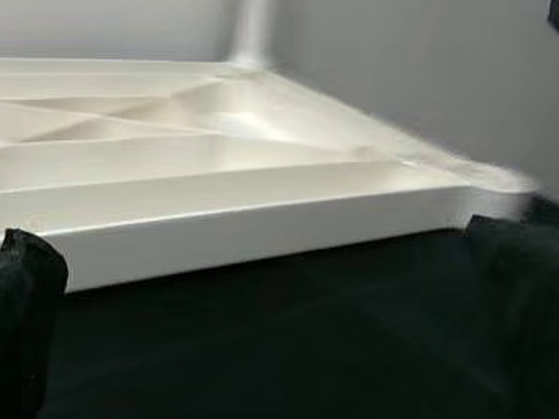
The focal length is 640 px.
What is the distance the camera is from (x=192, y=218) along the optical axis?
33.4cm

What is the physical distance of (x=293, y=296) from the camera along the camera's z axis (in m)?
0.351

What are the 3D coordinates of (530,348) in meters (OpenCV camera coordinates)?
(0.034, 0.019, 0.090)

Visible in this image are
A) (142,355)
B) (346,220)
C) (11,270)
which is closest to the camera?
(11,270)

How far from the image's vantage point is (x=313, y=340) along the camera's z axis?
1.035 feet

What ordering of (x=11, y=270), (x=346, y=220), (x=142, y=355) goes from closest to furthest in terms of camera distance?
(x=11, y=270) < (x=142, y=355) < (x=346, y=220)

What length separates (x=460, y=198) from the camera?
45.0cm

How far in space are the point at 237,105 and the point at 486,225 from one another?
52.8 centimetres

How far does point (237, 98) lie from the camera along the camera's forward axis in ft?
2.038

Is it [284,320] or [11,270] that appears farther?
[284,320]

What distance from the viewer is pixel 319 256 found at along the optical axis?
1.310 feet

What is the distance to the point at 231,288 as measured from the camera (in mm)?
346

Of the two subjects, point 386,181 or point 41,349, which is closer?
point 41,349

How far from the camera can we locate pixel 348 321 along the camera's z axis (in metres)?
0.336

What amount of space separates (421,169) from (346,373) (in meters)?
0.213

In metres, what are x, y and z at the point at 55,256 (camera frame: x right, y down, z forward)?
(-0.035, 0.007, 0.098)

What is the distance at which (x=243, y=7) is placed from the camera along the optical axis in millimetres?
719

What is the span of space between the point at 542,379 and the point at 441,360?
23.9 centimetres

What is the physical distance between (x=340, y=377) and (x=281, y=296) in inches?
2.75

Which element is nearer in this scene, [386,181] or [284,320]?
[284,320]

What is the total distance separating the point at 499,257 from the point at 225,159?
380 mm

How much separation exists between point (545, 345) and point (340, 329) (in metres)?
0.246

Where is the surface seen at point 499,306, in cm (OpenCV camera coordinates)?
(3.3, 1.4, 9.8)
